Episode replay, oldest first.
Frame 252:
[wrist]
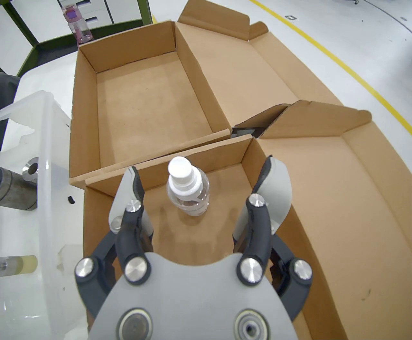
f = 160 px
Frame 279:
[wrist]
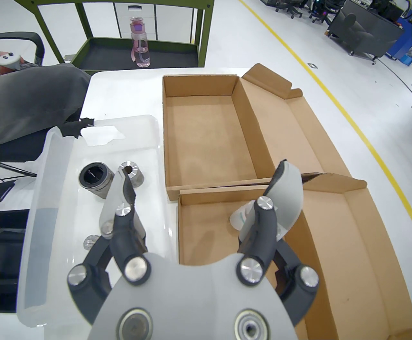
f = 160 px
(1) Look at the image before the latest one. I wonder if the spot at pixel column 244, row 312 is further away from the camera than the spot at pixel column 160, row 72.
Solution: Nope
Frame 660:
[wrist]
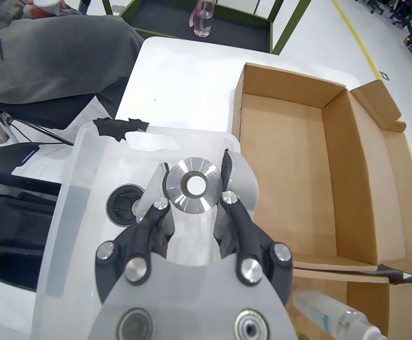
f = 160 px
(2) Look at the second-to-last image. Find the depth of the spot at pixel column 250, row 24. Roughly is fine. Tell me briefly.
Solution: About 236 cm.
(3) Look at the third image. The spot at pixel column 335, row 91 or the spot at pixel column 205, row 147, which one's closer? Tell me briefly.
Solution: The spot at pixel column 205, row 147.
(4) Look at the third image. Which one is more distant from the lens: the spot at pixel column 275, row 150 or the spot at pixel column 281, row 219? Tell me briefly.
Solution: It's the spot at pixel column 275, row 150.
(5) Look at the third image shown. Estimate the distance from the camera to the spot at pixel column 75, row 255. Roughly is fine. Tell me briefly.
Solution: Approximately 22 cm.
